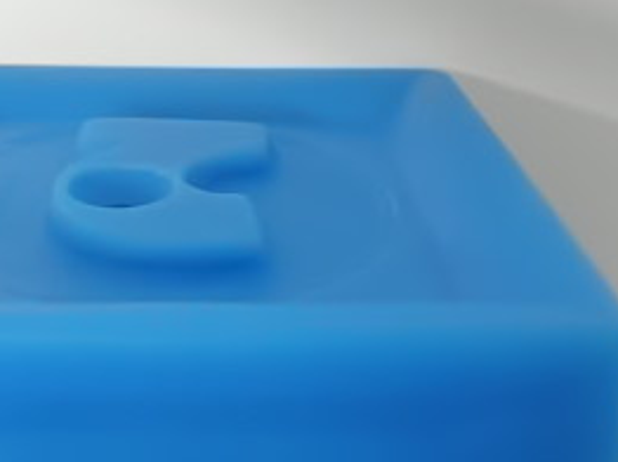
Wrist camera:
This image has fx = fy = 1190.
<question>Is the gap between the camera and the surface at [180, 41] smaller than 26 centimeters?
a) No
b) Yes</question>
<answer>b</answer>
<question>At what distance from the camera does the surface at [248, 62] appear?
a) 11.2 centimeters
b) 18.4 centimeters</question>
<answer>a</answer>
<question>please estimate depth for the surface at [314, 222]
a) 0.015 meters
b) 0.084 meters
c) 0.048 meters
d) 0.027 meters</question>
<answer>b</answer>
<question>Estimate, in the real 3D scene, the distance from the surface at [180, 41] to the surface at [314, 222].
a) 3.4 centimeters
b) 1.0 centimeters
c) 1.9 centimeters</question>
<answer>a</answer>
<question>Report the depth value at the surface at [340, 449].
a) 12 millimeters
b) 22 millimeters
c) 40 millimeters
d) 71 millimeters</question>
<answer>d</answer>
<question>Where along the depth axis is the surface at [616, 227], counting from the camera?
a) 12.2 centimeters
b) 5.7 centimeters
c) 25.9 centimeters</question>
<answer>a</answer>
